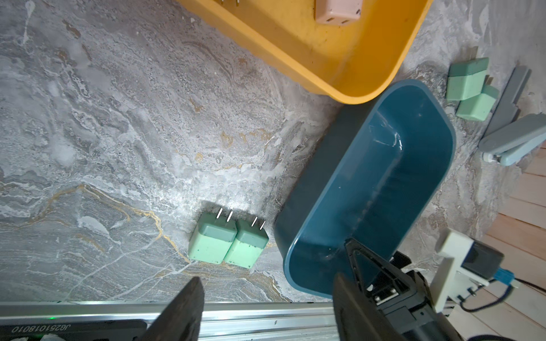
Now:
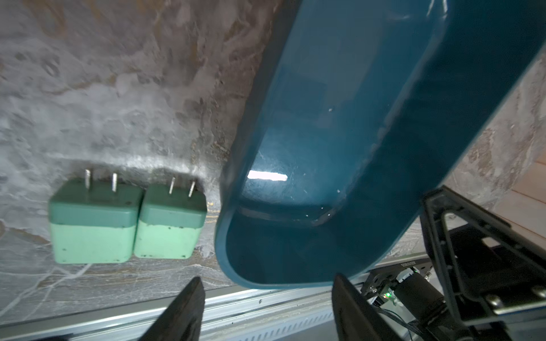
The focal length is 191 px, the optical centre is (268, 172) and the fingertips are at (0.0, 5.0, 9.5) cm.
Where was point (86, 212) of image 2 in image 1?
[216, 230]
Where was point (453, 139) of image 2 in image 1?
[407, 212]
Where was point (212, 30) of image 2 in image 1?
[288, 148]
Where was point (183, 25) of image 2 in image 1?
[277, 145]
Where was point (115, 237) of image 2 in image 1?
[222, 247]
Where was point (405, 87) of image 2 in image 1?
[382, 179]
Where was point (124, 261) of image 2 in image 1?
[217, 264]
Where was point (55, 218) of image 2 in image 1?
[202, 231]
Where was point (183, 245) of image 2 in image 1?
[252, 259]
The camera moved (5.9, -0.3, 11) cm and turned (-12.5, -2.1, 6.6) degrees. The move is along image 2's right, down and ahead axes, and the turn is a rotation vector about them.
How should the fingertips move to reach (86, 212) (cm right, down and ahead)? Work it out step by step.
Match in image 1: (216, 230)
Lens distortion: small
Corrected for the turn = (216, 230) rotated by (12.5, 2.1, -6.6) degrees = (230, 191)
Parallax in x = 230 - 86 = 144 px
Pixels from centre = 230 - 268 = -38 px
Depth = (focal length * move right - pixels from centre * move ahead) / parallax = (191 * 5.9 - (-38) * 11) / 144 = (1126.9 - (-418)) / 144 = 1544.9 / 144 = 10.7 cm
Right of the camera ~ -10.2 cm
Down from the camera ~ 2.1 cm
From the fingertips = (right, down, depth) - fingertips = (-10.2, 2.1, 10.7) - (0.0, 5.0, 9.5) = (-10.2, -2.9, 1.2) cm
If I closed now, would that point be between the fingertips? no
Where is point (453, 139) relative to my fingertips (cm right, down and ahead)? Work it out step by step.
Match in image 1: (407, 212)
Lens distortion: small
Corrected for the turn = (407, 212) rotated by (12.5, 2.1, -6.6) degrees = (418, 154)
Parallax in x = 418 - 453 = -35 px
Pixels from centre = 418 - 268 = 150 px
Depth = (focal length * move right - pixels from centre * move ahead) / parallax = (191 * 5.9 - 150 * 11) / (-35) = (1126.9 - 1650) / (-35) = -523.1 / (-35) = 14.9 cm
Right of the camera = (x - centre x) * depth / focal length = (453 - 268) * 14.9 / 191 = 14.4 cm
Down from the camera = (y - centre y) * depth / focal length = (139 - 172) * 14.9 / 191 = -2.6 cm
From the fingertips = (right, down, depth) - fingertips = (14.4, -2.6, 14.9) - (0.0, 5.0, 9.5) = (14.4, -7.6, 5.4) cm
If I closed now, would that point be between the fingertips? no
